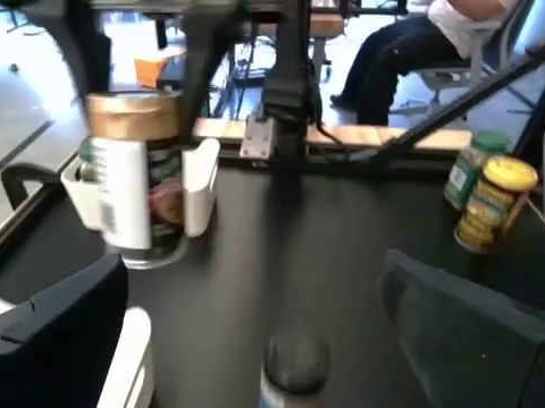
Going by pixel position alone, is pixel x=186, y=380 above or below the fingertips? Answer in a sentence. Pixel x=186, y=380 appears below the fingertips in the picture.
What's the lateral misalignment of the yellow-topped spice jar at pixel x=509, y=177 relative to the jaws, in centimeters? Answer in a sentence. Relative to the jaws, the side-to-side position of the yellow-topped spice jar at pixel x=509, y=177 is 31.2 cm right.
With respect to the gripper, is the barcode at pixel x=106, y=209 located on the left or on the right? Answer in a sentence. Relative to my fingers, the barcode at pixel x=106, y=209 is on my left.
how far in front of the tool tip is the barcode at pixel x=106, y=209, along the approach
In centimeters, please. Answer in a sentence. The forward distance from the fingertips along the tool axis to the barcode at pixel x=106, y=209 is 13.0 cm.
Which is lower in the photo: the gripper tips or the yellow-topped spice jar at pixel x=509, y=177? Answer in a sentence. In the photo, the gripper tips appear lower than the yellow-topped spice jar at pixel x=509, y=177.
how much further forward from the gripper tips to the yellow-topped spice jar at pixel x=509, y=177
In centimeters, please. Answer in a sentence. Looking down the gripper's axis, the fingertips are behind the yellow-topped spice jar at pixel x=509, y=177 by 29.6 cm.
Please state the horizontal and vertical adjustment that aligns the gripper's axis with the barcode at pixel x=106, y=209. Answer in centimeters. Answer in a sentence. Aligning the claw with the barcode at pixel x=106, y=209 in the tool frame takes 8.5 cm left and 2.8 cm down.
